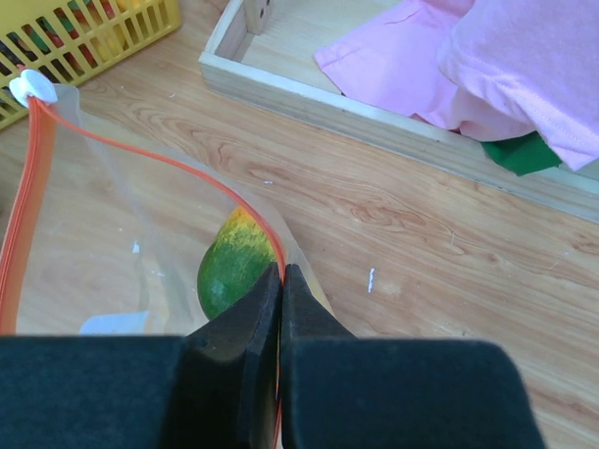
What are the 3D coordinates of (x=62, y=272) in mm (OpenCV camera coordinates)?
(-251, 50, 401)

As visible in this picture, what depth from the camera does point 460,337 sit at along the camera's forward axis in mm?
388

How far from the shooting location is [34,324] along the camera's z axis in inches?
15.15

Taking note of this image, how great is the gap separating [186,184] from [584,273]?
1.466ft

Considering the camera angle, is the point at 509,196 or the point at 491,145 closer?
the point at 491,145

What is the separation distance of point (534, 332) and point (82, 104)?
57.2 cm

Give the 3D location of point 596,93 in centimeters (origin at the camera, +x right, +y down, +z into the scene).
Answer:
(14.8, -6.5, 18.7)

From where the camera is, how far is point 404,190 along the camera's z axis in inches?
17.00

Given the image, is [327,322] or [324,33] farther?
[324,33]

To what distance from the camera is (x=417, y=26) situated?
1.597 feet

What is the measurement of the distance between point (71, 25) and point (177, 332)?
33.9cm

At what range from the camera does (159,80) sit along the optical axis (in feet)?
1.544

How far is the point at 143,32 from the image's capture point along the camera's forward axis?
461mm

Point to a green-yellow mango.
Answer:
(229, 271)

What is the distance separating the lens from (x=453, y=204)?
428 millimetres

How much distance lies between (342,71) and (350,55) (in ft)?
0.084

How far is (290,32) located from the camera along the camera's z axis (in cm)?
48.7

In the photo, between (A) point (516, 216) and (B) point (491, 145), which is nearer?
(B) point (491, 145)
